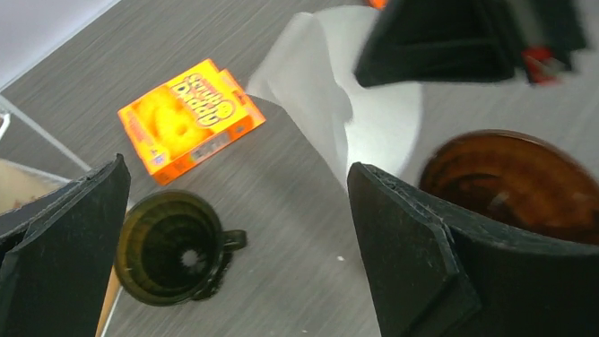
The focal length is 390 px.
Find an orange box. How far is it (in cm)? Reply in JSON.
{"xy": [196, 113], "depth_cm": 46.9}
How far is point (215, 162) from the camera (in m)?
0.481
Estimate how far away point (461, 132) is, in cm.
46.1
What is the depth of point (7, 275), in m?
0.072
